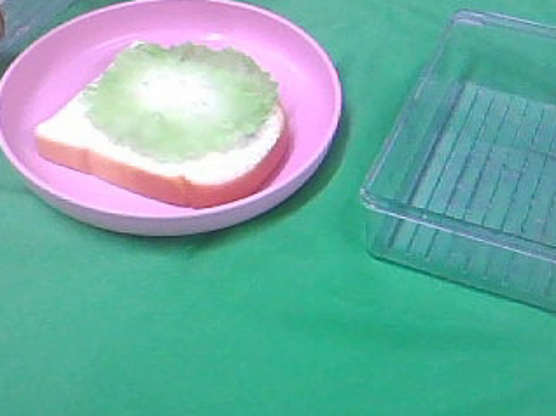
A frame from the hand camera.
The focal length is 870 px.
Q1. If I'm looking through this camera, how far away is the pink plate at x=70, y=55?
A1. Maybe 56.9 cm.

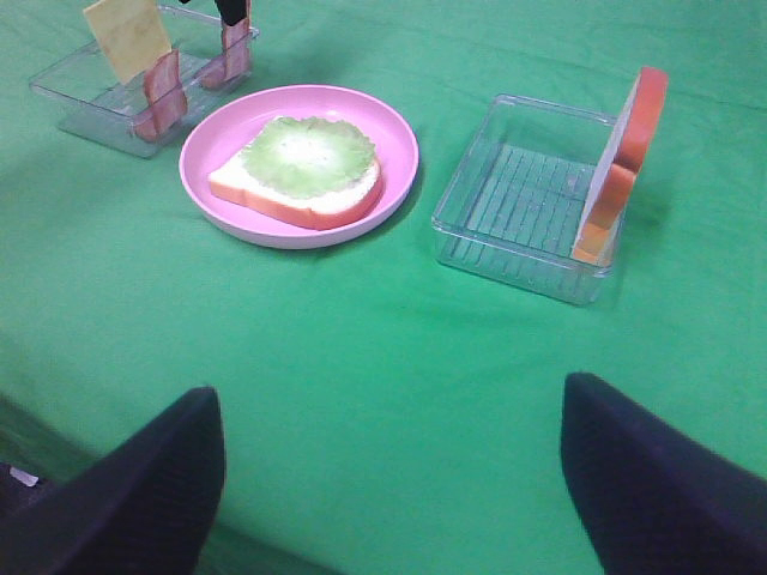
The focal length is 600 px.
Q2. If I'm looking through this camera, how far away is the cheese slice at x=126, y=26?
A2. Maybe 53.8 cm.

